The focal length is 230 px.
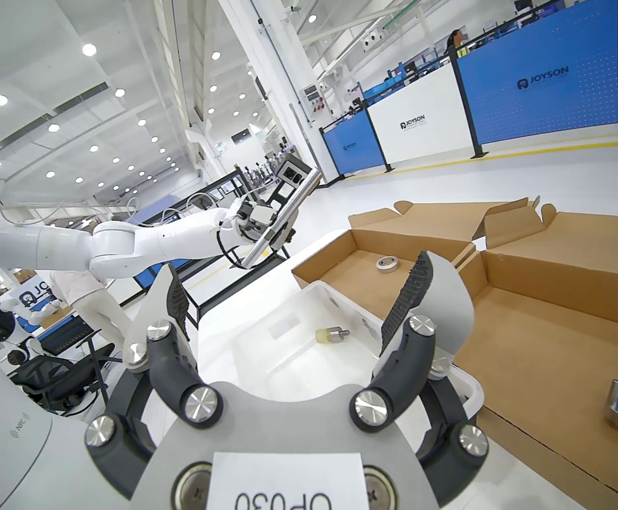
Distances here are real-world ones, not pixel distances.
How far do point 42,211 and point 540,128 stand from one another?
8.369 meters

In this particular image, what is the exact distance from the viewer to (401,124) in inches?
118.31

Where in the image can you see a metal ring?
[388,264]

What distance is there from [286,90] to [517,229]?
3.840m

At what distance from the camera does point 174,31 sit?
3257 mm

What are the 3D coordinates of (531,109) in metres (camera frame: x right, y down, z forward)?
(2.063, -1.175, 1.865)

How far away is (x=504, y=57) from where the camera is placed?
1815mm

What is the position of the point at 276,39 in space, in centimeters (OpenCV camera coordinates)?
(-31.9, -284.4, 316.3)

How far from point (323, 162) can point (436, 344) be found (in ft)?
14.634

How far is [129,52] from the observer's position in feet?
11.691

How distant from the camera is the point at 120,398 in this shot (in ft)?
0.220

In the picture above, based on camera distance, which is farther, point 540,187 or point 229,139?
point 229,139

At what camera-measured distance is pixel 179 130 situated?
5.757 meters

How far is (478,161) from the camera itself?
7.730 feet

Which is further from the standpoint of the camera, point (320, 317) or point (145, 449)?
point (320, 317)

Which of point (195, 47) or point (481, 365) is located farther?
point (195, 47)

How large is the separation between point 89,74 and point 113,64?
1.328 ft

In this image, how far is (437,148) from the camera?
279.5 cm
